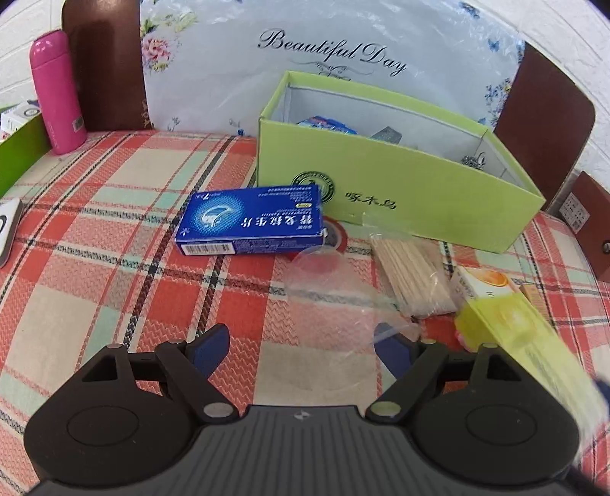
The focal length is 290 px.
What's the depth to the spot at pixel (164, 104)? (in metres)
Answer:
Depth: 0.314 metres.
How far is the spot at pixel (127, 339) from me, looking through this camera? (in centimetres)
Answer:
The camera is 16.2 centimetres from the spot at pixel (127, 339).
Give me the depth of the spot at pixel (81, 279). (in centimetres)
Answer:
The camera is 17.9 centimetres from the spot at pixel (81, 279).
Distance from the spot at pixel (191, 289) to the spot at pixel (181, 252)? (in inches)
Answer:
roughly 1.3 inches
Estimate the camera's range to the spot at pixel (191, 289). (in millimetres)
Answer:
It's roughly 195 millimetres from the lens.
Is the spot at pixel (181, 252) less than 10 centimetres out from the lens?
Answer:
No.
